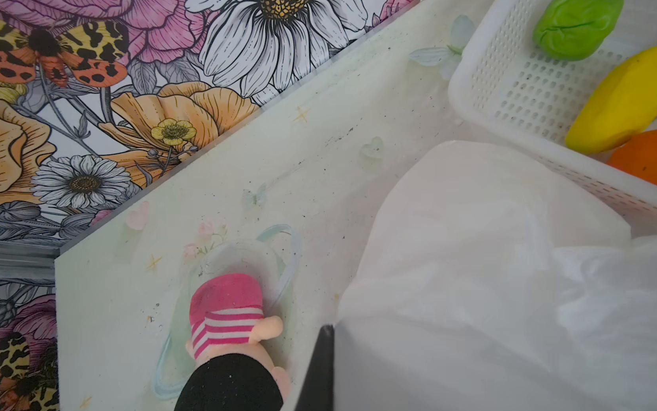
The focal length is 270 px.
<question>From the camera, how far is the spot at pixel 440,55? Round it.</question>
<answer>38 centimeters</answer>
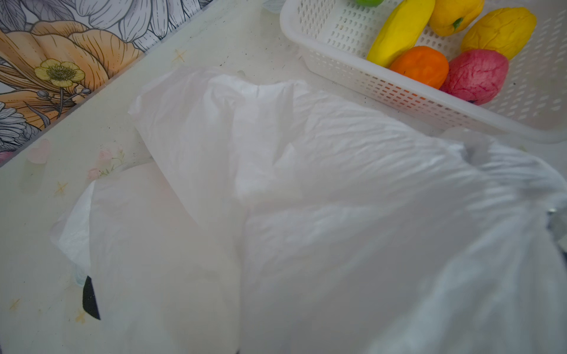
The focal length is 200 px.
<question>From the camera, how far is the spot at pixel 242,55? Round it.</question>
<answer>38 centimeters</answer>
